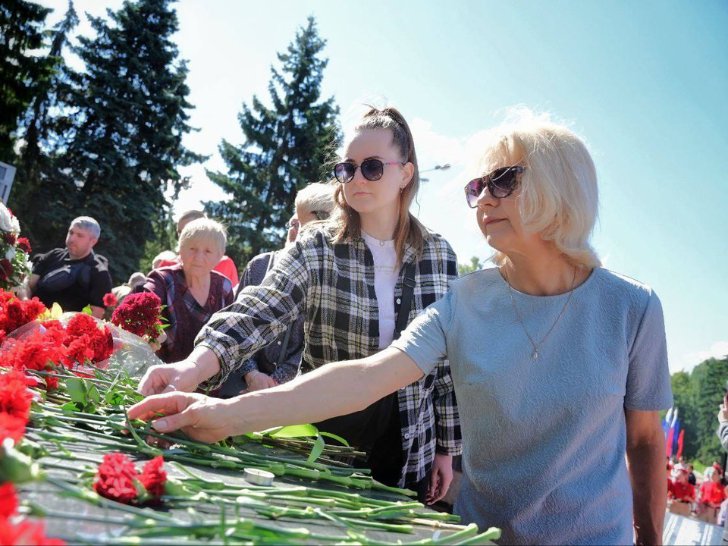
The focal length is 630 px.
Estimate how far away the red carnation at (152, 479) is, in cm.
102.2
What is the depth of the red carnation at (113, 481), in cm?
98.2
